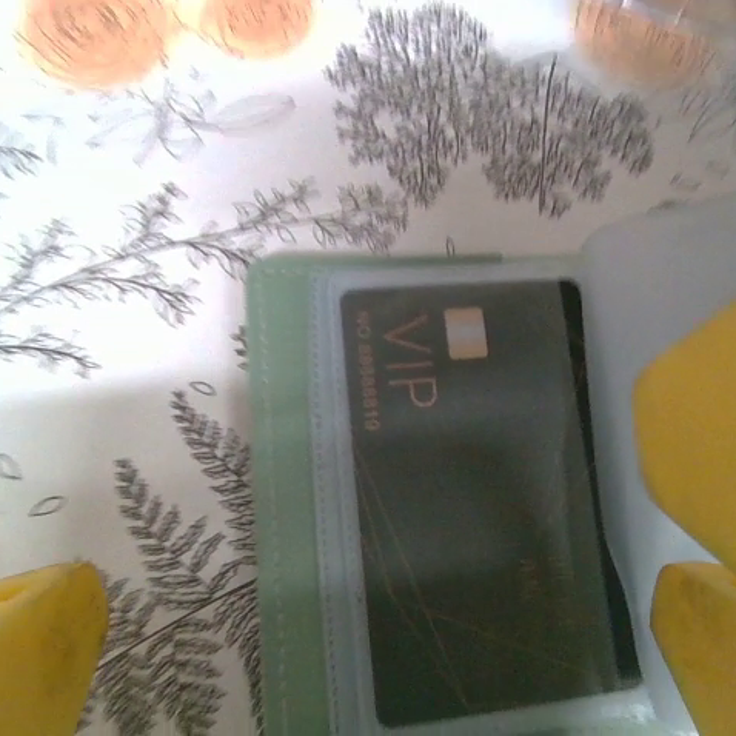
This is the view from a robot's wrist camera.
Lining up with the black card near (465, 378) — what's the left/right and up/down move for the gripper? Report lengths in metres.
Answer:
right 0.014 and up 0.015
Along the approach axis, how far is the black card ahead of the jaws? Report lengths in metres. Digits only.
Answer:
0.043
